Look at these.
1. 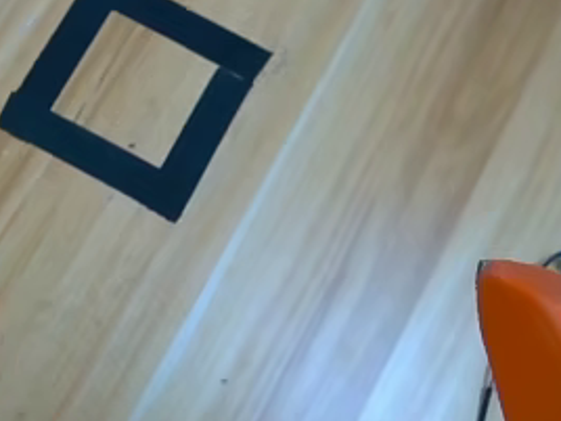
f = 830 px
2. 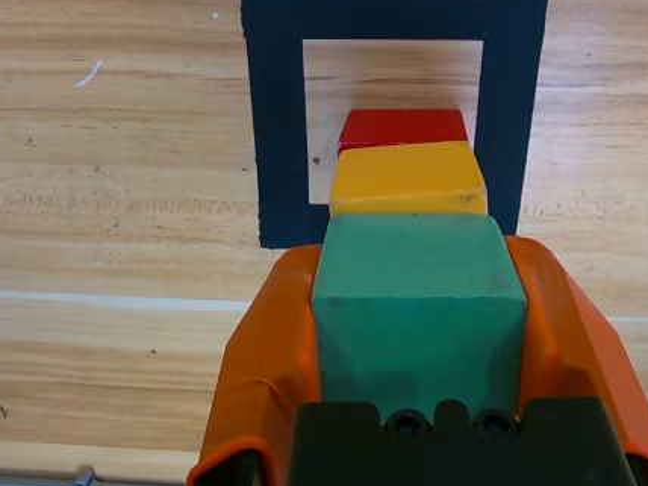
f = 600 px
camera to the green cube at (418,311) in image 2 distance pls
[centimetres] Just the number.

11

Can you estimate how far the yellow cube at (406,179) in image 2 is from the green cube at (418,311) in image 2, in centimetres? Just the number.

5

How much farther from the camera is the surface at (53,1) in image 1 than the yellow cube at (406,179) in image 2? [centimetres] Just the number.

27

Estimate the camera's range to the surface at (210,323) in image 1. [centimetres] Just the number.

38

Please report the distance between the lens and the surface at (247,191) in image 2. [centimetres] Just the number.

24

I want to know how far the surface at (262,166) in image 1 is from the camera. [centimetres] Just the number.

41

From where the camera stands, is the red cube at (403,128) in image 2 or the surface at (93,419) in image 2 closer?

red cube at (403,128) in image 2

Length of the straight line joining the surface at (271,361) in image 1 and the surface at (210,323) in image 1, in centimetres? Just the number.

3

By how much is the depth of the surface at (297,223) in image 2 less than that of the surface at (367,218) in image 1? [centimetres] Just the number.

17

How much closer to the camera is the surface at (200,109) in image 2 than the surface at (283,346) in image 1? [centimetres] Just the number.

16

